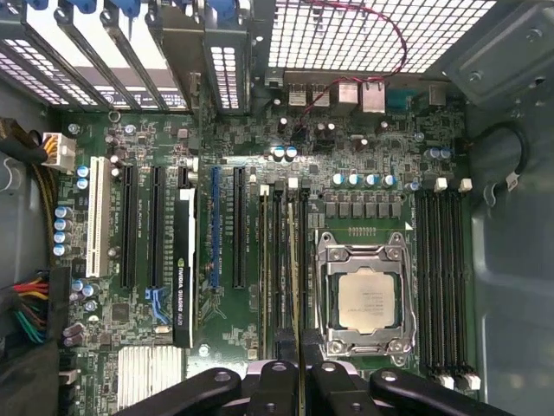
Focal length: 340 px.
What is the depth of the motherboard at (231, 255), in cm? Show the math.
True size ≈ 31.1 cm
Opposite edges: (65, 265), (469, 241)
Apparent size = sqrt((469 - 65)^2 + (265 - 241)^2) = 405 px
Depth = focal length * true size / apparent size = 340 * 31.1 / 405 = 26.1 cm
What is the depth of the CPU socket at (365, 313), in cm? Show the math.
True size ≈ 8.3 cm
Opposite edges: (365, 355), (366, 245)
Apparent size = sqrt((366 - 365)^2 + (355 - 245)^2) = 110 px
Depth = focal length * true size / apparent size = 340 * 8.3 / 110 = 25.7 cm
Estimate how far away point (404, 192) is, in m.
0.274
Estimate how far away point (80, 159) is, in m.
0.255
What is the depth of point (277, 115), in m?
0.270
